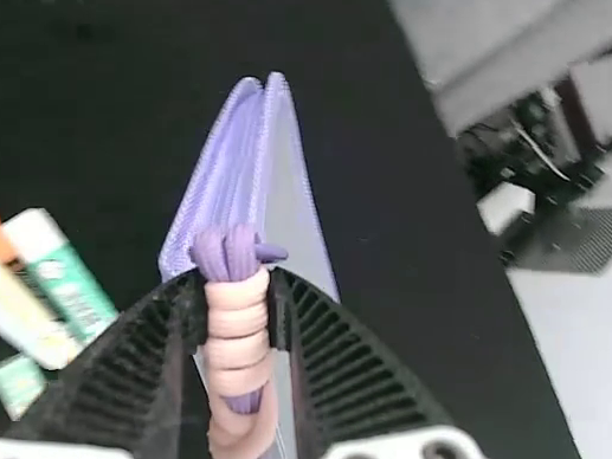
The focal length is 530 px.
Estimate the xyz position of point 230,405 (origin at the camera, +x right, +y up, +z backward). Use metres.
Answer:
(-0.018, -0.043, -0.130)

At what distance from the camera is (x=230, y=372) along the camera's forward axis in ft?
0.419

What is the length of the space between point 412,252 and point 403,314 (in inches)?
1.75

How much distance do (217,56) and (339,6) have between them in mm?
101

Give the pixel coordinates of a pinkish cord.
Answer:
[237,331]

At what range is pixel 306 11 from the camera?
0.348 meters

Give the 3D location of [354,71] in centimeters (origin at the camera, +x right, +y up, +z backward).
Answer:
(3.4, 10.9, -36.7)

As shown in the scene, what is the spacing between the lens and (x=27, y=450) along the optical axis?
75mm

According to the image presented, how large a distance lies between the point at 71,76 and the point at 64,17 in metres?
0.031

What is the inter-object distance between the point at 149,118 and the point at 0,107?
73mm

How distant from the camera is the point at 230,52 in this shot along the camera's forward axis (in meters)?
0.321

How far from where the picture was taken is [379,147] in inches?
14.77

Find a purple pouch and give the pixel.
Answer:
(262,166)

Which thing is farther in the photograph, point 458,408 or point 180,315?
point 458,408

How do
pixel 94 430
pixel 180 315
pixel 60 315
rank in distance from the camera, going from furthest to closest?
1. pixel 60 315
2. pixel 180 315
3. pixel 94 430

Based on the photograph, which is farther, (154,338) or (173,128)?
(173,128)

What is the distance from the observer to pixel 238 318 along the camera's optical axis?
12.6 centimetres

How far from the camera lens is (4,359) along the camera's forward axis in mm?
259

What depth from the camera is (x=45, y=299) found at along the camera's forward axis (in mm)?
268
